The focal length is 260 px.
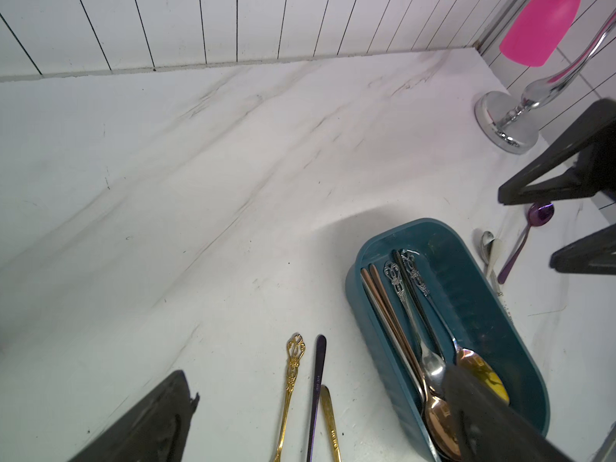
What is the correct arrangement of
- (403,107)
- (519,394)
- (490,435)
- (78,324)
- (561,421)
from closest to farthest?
(490,435)
(78,324)
(519,394)
(561,421)
(403,107)

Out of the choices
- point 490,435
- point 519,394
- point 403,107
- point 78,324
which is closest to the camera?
point 490,435

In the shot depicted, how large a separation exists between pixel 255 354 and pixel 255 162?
0.753ft

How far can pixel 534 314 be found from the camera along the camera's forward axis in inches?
15.71

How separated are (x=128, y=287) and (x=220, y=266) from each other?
0.091 metres

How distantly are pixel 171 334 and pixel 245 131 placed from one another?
26.3 centimetres

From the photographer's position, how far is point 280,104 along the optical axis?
412mm

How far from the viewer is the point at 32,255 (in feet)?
0.842

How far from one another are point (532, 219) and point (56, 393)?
2.211 ft

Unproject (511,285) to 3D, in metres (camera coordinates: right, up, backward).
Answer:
(0.323, -0.081, -0.407)

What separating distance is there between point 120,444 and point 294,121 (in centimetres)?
40.4

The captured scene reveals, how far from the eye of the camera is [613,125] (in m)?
0.142

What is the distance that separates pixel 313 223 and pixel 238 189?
0.107 metres

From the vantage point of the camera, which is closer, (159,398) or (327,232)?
(159,398)

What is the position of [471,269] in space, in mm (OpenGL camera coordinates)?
(199, -44, -314)

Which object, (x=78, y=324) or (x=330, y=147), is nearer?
(x=78, y=324)

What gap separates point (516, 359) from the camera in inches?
11.48

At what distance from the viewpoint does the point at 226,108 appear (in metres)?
0.383

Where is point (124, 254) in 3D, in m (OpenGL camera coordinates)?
(-0.195, -0.024, -0.278)

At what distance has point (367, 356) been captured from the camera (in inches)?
11.98

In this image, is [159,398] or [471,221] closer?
[159,398]

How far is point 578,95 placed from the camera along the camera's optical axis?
1.795 ft

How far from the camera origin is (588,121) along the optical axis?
0.152 meters
